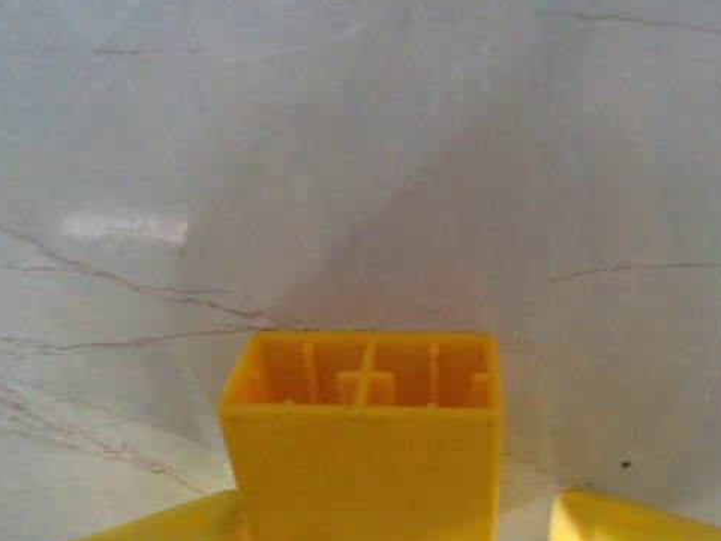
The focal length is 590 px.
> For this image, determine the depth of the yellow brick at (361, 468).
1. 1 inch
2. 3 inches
2
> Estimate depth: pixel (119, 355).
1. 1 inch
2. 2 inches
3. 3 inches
3
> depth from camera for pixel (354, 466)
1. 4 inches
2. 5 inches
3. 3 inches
3
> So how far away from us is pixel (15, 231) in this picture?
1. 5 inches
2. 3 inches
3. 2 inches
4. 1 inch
2
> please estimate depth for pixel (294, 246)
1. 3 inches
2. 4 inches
1
